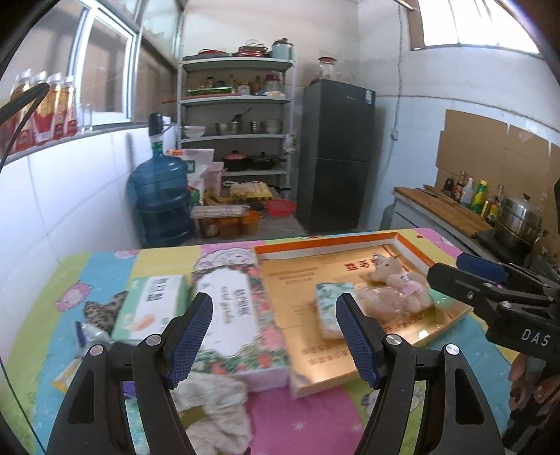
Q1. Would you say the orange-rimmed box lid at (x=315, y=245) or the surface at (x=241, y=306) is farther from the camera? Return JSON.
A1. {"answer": "orange-rimmed box lid at (x=315, y=245)"}

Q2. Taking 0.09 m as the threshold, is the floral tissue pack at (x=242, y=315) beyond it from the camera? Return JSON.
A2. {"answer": true}

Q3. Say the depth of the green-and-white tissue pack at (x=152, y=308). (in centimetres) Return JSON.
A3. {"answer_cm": 17.2}

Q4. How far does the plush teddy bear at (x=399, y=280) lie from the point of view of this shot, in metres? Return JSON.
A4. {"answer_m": 0.259}

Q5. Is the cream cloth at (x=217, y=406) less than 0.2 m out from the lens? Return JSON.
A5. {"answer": true}

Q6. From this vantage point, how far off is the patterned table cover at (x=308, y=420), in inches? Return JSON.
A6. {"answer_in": 5.7}

